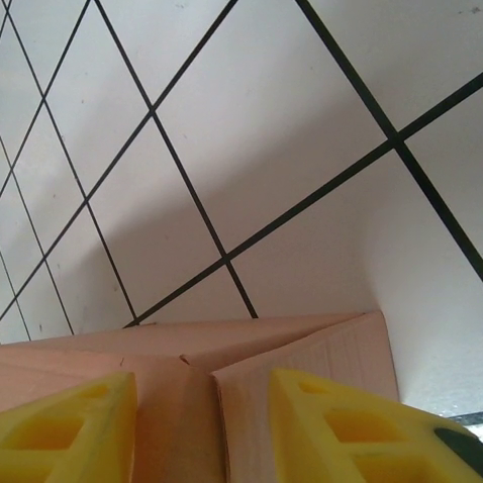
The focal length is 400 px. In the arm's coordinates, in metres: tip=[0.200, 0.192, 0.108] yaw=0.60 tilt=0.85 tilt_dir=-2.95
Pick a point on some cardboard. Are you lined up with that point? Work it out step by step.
Cardboard: pixel (172, 359)
Spot straight below the gripper: (202, 392)
Offset right in the image ≈ -0.012 m
Offset up in the image ≈ 0.004 m
Image right, in the arm's axes = (cos(yaw), sin(yaw)) = (cos(0.60), sin(0.60)) = (0.825, 0.565)
Image up, in the arm's axes = (-sin(yaw), cos(yaw)) = (-0.565, 0.825)
Move = offset right × image right + offset up × image up = -0.012 × (0.825, 0.565) + 0.004 × (-0.565, 0.825) = (-0.012, -0.003) m
Target = tip + move = (0.200, 0.192) + (-0.012, -0.003) = (0.188, 0.189) m
Length of the move = √((-0.012)² + (-0.003)²) = 0.012 m
Lined up (within 0.02 m)? 0.012 < 0.02, so yes
